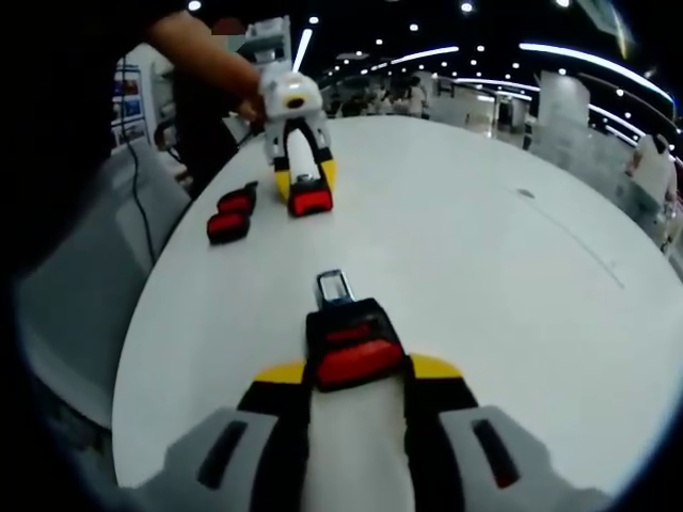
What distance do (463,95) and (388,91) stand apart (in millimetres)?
1840

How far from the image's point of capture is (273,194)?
1.120ft

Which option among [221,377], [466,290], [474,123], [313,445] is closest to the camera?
[313,445]

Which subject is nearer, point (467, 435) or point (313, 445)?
point (467, 435)

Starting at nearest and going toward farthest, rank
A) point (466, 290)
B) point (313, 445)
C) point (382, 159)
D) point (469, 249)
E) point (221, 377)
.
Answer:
point (313, 445)
point (221, 377)
point (466, 290)
point (469, 249)
point (382, 159)

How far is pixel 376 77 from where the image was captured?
4.257 meters

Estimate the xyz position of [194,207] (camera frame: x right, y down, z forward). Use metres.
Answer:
(-0.298, -0.104, 0.356)

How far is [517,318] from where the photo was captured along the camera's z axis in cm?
13.8

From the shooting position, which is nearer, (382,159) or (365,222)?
(365,222)

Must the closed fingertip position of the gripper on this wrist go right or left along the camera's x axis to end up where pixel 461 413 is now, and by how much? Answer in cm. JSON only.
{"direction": "right", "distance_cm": 3.4}

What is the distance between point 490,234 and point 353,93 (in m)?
5.983

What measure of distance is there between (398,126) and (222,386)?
105.9 centimetres

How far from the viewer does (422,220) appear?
25.0 cm

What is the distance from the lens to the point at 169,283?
0.639 feet

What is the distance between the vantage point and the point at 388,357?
0.341ft

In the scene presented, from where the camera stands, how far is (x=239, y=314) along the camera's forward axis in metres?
0.163

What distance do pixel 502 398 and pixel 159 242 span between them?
0.458 metres

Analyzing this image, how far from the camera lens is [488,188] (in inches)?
12.95

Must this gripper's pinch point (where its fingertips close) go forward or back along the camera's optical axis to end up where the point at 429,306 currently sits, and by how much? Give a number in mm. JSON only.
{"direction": "forward", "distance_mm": 33}

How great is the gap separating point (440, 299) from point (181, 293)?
9.46 inches

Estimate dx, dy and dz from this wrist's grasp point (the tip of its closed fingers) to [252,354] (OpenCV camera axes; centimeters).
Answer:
(-7.0, 0.3, 1.0)

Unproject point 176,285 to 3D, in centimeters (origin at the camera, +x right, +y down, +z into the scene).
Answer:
(-18.6, 2.6, 19.2)

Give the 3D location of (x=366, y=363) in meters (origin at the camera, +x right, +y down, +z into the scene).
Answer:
(0.009, 0.050, 0.101)

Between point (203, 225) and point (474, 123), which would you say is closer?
point (203, 225)

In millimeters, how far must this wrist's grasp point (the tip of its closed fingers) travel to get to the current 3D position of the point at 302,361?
34

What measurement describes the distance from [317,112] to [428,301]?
0.285 meters

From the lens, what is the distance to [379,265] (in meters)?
0.196
